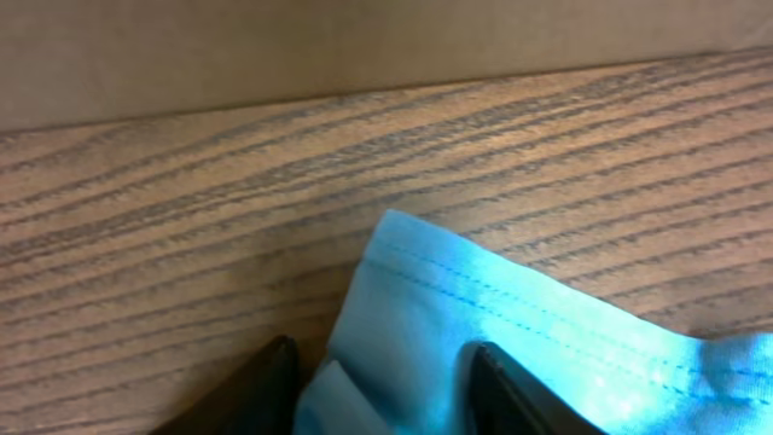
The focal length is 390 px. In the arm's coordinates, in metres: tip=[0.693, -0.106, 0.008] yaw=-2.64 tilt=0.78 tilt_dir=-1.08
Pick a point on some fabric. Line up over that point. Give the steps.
Fabric: pixel (441, 296)
Spot straight below the gripper: (383, 357)
Error right in the picture: about 0.015 m
Error up in the picture: about 0.015 m
Picture right, in the arm's axes = (cos(yaw), sin(yaw)) = (cos(-2.64), sin(-2.64)) = (-0.877, -0.481)
Picture up, in the arm's axes = (-sin(yaw), cos(yaw)) = (0.481, -0.877)
Move = error right * picture right + error up * picture up = 0.015 * (-0.877, -0.481) + 0.015 * (0.481, -0.877) = (-0.006, -0.020) m
Goal = tip + move = (0.693, -0.106) + (-0.006, -0.020) = (0.687, -0.126) m
Distance to move = sqrt((-0.006)^2 + (-0.020)^2) = 0.021 m
Lined up to begin with (within 0.02 m)? 0.021 >= 0.02, so no
